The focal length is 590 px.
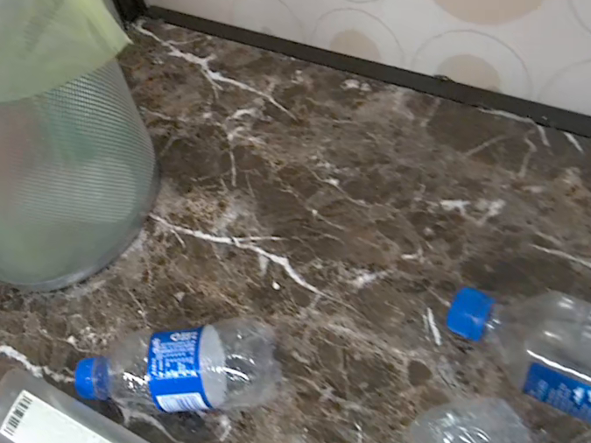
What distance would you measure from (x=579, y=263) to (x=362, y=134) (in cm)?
19.2

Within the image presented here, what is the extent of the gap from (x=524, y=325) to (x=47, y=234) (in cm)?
34.8

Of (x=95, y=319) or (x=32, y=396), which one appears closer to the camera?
(x=32, y=396)

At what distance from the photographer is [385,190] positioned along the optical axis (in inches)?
20.81

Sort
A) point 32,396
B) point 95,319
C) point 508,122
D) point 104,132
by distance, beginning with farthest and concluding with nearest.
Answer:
point 508,122 > point 95,319 > point 104,132 > point 32,396

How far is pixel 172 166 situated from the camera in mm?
584

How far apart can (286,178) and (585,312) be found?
0.25 meters

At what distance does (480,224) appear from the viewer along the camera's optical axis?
49.9cm

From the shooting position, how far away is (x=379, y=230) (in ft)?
1.67

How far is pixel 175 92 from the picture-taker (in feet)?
2.11

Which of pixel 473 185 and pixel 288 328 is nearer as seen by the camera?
pixel 288 328

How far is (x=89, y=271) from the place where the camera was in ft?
1.72

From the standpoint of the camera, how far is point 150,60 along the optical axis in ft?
2.22

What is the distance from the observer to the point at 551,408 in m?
0.42

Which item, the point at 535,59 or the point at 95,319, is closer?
the point at 95,319

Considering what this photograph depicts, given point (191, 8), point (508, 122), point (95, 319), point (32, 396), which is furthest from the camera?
point (191, 8)

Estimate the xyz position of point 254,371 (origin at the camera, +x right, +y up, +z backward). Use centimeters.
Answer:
(-3.2, -9.6, -40.8)

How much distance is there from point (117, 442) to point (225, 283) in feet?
0.53

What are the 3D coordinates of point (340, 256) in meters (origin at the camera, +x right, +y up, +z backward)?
(0.030, -0.026, -0.501)

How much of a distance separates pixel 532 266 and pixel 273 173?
8.42 inches

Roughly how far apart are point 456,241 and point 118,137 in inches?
10.97

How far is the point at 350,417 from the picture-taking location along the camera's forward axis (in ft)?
1.42

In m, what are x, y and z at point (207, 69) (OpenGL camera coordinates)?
(-0.102, 0.158, -0.650)
